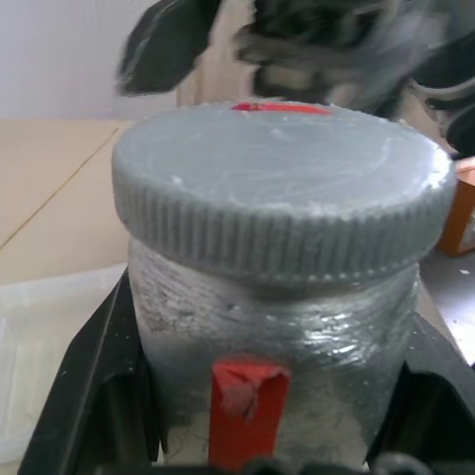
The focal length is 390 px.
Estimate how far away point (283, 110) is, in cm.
7.1
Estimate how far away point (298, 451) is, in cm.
6.2
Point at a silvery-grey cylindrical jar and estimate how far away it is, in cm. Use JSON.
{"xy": [282, 228], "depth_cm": 4.9}
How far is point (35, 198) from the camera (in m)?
0.482
